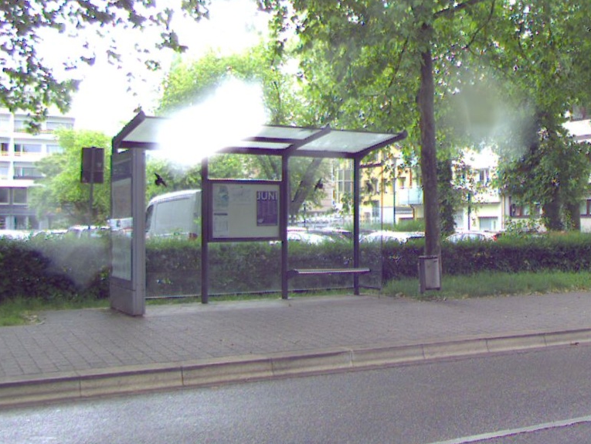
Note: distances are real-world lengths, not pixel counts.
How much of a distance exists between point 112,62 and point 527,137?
16818 mm

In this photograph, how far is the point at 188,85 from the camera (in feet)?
138

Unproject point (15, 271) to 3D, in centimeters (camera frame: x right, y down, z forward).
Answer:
(-473, 79, 1332)

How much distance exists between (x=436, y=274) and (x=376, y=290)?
1.64 m

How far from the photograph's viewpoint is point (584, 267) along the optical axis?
16745 mm

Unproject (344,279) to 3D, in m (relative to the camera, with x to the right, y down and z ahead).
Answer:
(1.10, 1.20, 16.56)

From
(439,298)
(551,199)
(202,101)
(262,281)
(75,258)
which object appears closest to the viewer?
(439,298)

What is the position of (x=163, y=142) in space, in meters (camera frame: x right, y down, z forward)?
(-2.16, -1.26, 12.73)

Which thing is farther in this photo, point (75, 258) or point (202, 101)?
point (202, 101)

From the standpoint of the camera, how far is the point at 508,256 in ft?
60.9

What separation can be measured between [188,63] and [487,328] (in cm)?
3929

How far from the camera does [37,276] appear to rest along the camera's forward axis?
13654 mm

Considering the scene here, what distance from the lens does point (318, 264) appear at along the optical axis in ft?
53.1

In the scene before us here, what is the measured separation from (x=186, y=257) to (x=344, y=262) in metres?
3.26

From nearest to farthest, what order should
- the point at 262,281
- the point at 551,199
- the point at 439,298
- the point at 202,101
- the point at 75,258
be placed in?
1. the point at 439,298
2. the point at 75,258
3. the point at 262,281
4. the point at 551,199
5. the point at 202,101

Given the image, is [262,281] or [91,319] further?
[262,281]

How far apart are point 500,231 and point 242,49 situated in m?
24.1

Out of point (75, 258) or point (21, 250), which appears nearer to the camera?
point (21, 250)

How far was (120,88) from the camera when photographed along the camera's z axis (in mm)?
14287

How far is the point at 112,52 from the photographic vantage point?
1423 centimetres

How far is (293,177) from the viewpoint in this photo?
4934 cm

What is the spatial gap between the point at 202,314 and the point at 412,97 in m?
7.04

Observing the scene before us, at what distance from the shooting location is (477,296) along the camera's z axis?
12.8 metres
